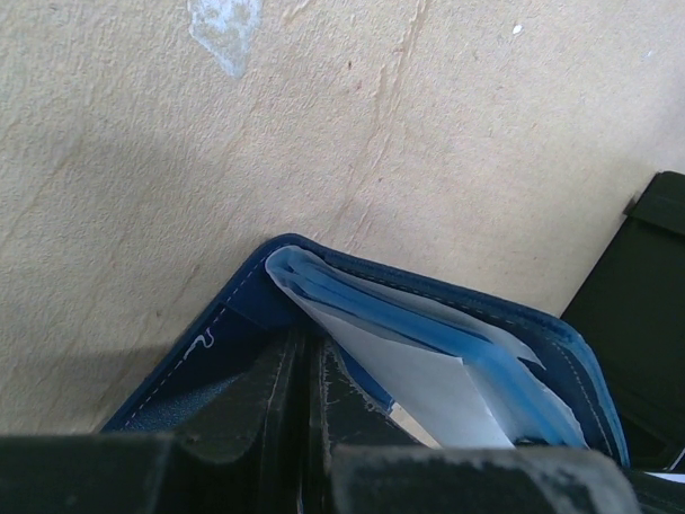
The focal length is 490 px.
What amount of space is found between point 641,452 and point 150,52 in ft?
0.82

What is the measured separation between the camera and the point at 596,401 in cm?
10.3

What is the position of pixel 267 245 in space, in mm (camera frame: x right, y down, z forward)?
(-21, -3, 134)

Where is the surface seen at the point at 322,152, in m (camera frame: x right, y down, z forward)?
(-0.005, -0.028, 0.133)

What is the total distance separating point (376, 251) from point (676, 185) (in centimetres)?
18.9

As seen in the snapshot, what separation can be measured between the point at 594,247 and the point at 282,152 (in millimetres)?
202

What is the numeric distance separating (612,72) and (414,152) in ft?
0.35

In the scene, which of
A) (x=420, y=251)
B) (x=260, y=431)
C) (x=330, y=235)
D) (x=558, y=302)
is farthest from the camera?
(x=558, y=302)

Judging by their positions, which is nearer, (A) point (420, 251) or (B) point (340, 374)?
(B) point (340, 374)

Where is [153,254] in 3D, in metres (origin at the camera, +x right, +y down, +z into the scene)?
(-0.046, -0.001, 0.117)

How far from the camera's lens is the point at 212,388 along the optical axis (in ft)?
0.44

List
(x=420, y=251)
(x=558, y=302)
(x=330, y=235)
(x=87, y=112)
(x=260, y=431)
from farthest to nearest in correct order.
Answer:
(x=558, y=302) → (x=420, y=251) → (x=330, y=235) → (x=87, y=112) → (x=260, y=431)

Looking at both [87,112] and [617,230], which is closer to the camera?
[87,112]

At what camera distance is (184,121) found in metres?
0.11

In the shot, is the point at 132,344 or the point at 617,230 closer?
the point at 132,344

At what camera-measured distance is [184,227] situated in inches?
4.66

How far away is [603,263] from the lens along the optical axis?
0.27 meters

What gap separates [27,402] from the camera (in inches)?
4.47

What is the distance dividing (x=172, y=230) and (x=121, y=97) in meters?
0.03

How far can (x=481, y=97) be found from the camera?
160mm

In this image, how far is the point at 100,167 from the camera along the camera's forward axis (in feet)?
0.33

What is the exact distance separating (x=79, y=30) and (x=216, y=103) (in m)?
0.03

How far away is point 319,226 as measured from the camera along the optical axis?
143 millimetres
